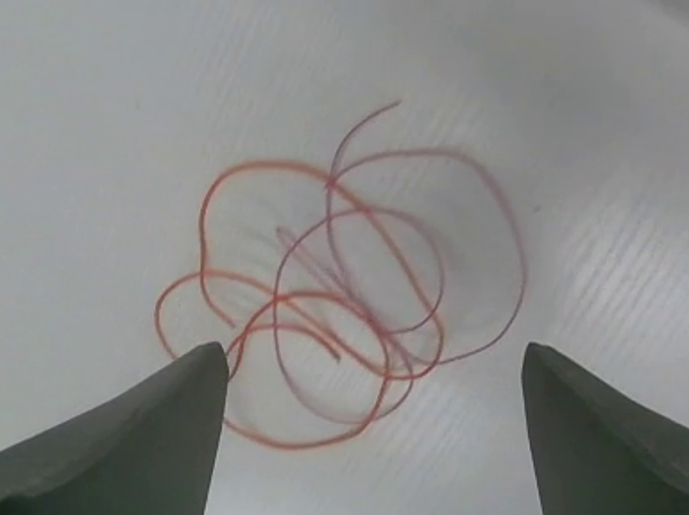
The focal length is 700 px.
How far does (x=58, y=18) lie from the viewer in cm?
32.9

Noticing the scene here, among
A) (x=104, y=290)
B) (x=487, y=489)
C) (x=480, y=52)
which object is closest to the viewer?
(x=480, y=52)

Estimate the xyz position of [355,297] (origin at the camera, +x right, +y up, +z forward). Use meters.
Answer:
(0.005, -0.018, 0.315)

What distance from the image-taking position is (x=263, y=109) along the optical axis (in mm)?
312

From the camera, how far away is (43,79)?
335 millimetres

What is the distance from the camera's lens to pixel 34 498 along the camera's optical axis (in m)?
0.073

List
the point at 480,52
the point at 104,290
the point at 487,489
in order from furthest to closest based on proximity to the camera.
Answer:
1. the point at 104,290
2. the point at 487,489
3. the point at 480,52

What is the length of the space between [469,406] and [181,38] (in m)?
0.208

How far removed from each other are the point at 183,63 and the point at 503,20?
14.1cm

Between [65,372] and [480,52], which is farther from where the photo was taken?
[65,372]

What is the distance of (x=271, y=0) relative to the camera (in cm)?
30.5

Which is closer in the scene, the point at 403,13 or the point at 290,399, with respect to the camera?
the point at 403,13

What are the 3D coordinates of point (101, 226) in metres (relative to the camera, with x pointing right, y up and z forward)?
(-0.116, 0.015, 0.339)

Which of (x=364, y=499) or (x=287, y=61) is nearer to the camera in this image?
(x=287, y=61)

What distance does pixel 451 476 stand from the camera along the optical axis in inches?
12.42

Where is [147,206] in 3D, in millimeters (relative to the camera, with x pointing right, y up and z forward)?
(-92, 24, 332)

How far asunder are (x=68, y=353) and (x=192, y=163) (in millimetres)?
118

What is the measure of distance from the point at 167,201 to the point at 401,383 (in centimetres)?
13.7

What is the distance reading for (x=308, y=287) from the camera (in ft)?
1.046

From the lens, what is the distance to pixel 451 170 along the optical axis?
0.297 m

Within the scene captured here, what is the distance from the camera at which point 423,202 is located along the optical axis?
30.2cm

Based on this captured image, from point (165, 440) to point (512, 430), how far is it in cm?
22.6

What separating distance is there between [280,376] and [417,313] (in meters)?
0.073
